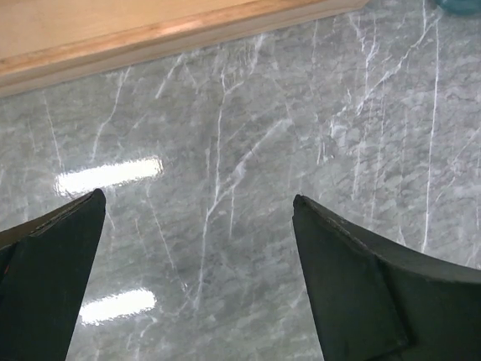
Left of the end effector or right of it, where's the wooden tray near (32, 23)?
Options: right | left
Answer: left
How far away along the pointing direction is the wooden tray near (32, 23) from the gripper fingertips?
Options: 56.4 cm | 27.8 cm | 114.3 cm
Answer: 27.8 cm
